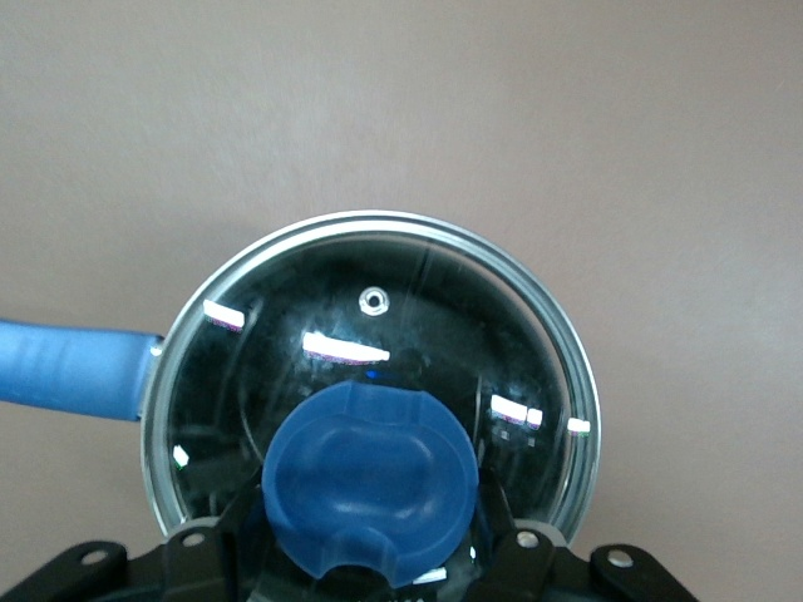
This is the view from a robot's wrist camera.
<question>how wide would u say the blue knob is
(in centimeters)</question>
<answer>5.8cm.</answer>
